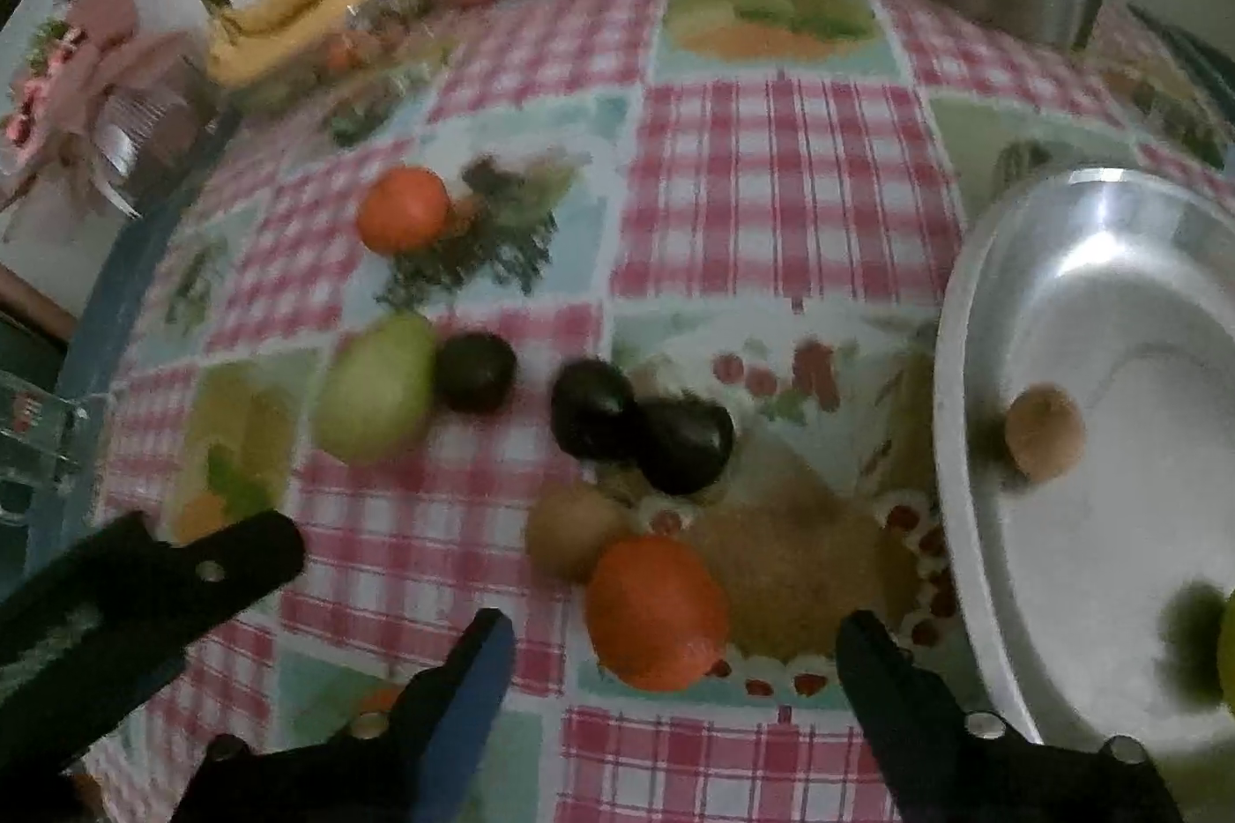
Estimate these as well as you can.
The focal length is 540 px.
Looking at the image, the green mango is positioned relative to the brown kiwi in this vertical direction: up.
From the camera's view, relative to the silver plate @ (964, 364), the green mango is on the left.
Moving the brown kiwi over to the silver plate @ (964, 364) requires a horizontal shift in the frame to the right.
With respect to the orange @ (658, 614), the silver plate @ (964, 364) is positioned to the right in the frame.
